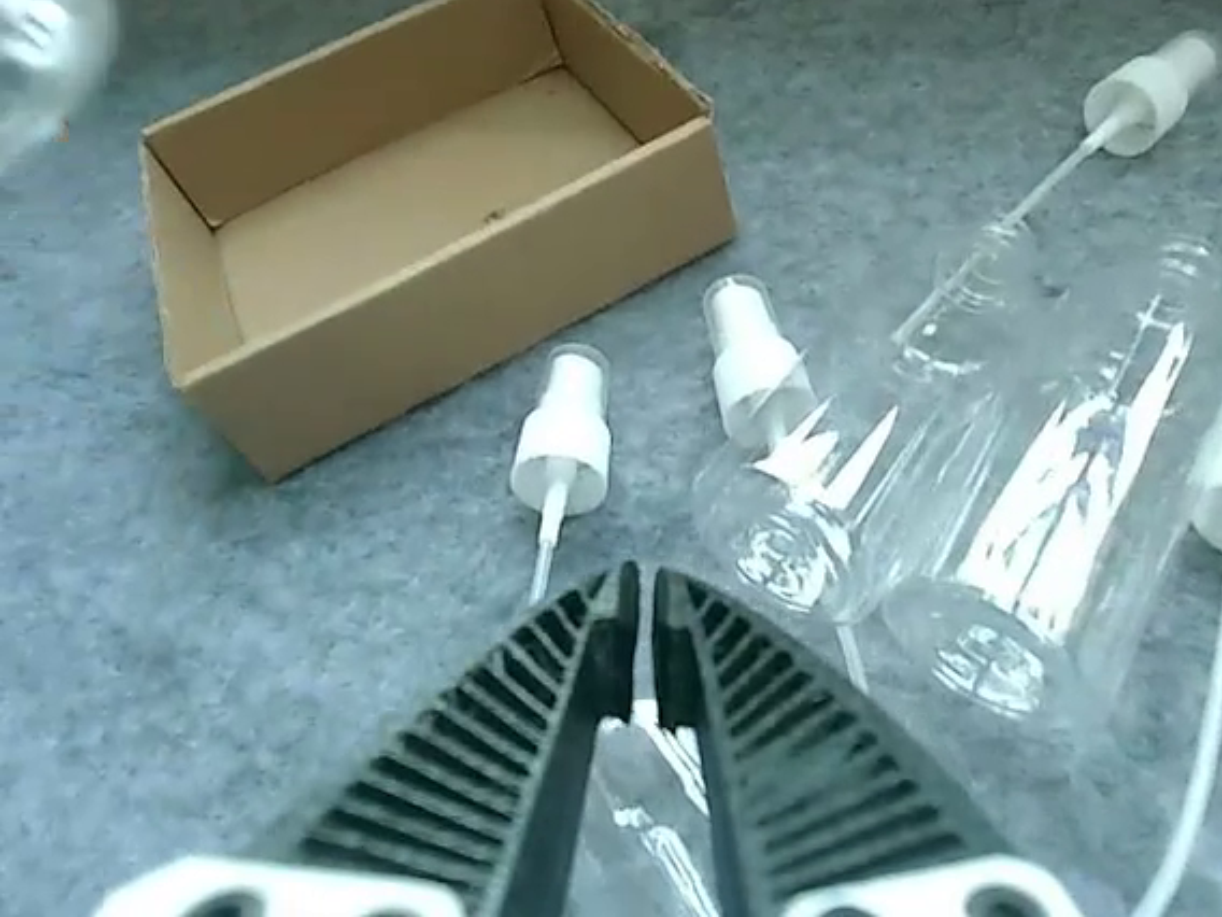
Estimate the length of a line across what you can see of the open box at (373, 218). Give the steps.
Actual span ≈ 15.7 cm
Endpoints: (161, 330), (670, 62)
Span in the image = √((670 − 161)² + (330 − 62)²) = 575 px
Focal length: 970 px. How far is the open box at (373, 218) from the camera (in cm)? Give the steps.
Distance from the camera = focal length × actual span ÷ span in the image = 970 × 15.7 ÷ 575 = 26.5 cm
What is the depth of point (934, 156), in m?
0.30
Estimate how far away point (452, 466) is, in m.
0.26
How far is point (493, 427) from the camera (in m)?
0.26
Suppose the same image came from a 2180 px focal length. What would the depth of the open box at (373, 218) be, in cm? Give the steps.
Distance from the camera = focal length × actual span ÷ span in the image = 2180 × 15.7 ÷ 575 = 59.5 cm
